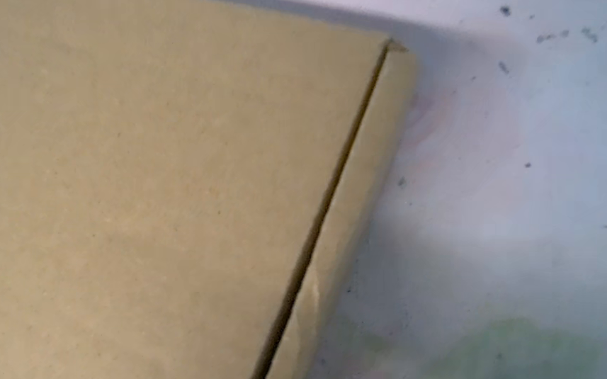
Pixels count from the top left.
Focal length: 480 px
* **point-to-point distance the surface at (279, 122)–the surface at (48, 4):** 89 mm.
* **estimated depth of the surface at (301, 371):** 114 mm.
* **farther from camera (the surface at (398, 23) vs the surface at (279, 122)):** The surface at (398, 23).
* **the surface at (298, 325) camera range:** 112 mm.
